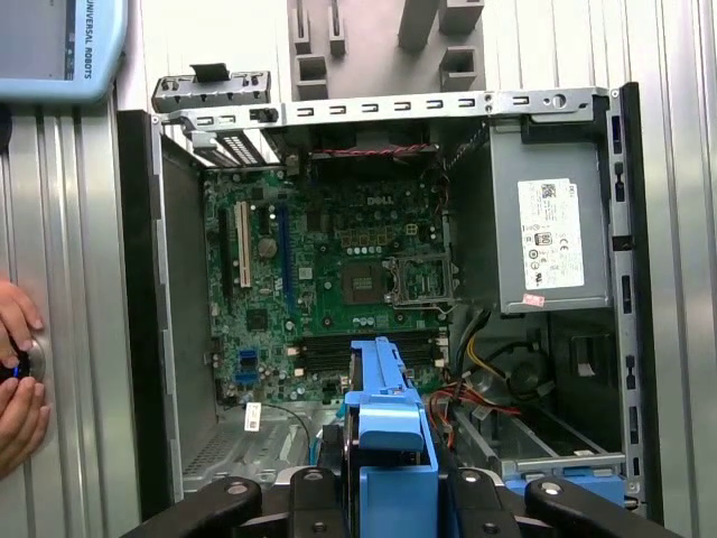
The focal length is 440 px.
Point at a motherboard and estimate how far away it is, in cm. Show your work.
Pixel: (325, 258)
Edges: (209, 290), (452, 278)
Apparent size = √((452 - 209)² + (290 - 278)²) = 243 px
Real size ≈ 24.5 cm
Distance = focal length × real size / apparent size = 440 × 24.5 / 243 = 44.4 cm
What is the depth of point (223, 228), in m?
0.45
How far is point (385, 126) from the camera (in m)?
0.31
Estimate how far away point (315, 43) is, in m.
0.46
